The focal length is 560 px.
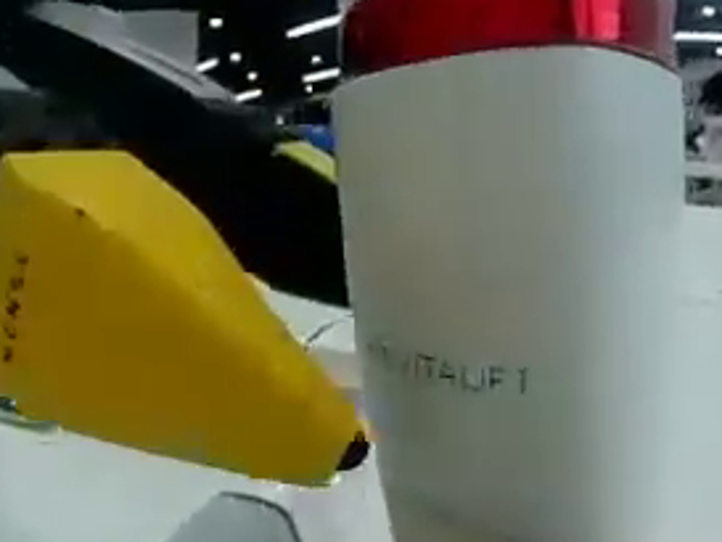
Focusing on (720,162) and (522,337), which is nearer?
(522,337)

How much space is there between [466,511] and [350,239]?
0.038 m

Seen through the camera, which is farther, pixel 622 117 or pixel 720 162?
pixel 720 162

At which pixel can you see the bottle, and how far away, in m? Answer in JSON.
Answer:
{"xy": [503, 321], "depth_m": 0.059}

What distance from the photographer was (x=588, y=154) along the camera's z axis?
0.055 meters

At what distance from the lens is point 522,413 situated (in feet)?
0.197

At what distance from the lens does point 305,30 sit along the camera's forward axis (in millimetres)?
5417

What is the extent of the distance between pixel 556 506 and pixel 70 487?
23.4cm

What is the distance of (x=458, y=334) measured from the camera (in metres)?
0.062

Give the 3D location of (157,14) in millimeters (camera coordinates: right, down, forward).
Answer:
(-1999, -2362, 4518)

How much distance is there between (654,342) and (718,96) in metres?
3.638

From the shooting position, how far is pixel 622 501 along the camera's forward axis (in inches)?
2.45

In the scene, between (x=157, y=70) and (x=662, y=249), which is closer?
(x=662, y=249)

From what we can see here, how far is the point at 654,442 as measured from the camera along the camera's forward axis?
0.065m

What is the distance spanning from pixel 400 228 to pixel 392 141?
0.010 meters

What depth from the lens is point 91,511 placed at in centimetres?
19.7

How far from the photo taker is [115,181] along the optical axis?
0.062 metres

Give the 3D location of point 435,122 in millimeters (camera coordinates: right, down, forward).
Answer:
(7, -16, 59)
